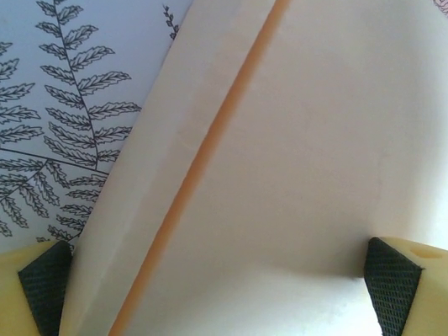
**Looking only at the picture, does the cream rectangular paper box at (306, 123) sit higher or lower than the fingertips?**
Higher

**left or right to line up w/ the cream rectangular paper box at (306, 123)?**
Right

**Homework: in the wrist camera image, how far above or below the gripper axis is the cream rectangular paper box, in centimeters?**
Up by 3.6 cm

